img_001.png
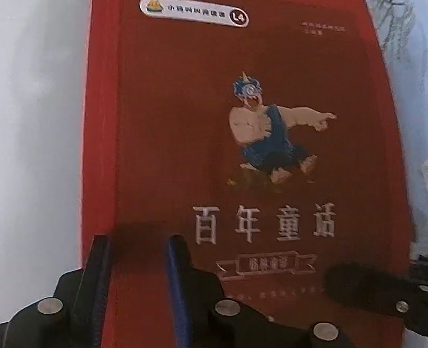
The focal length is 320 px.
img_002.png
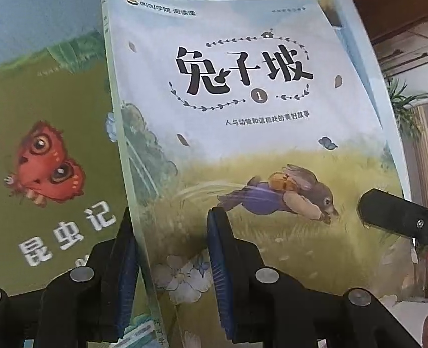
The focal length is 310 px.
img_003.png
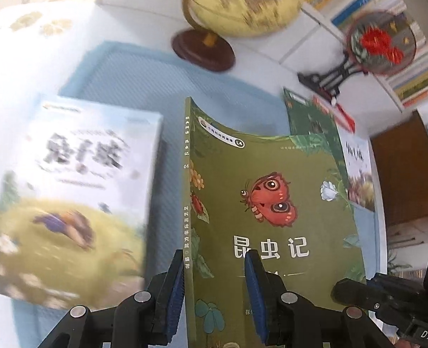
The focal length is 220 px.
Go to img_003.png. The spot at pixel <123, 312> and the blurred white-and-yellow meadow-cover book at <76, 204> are 15.4 centimeters apart.
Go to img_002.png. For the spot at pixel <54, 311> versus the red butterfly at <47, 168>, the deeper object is the red butterfly at <47, 168>.
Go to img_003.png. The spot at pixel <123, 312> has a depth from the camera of 6.0 centimeters.
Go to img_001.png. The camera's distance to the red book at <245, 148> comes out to 14.2 centimeters.
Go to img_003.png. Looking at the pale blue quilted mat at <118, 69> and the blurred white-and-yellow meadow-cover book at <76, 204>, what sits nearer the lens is the blurred white-and-yellow meadow-cover book.
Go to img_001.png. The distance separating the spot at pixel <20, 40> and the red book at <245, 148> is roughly 11.9 centimeters.
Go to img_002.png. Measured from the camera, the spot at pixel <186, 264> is 12.3 centimeters away.
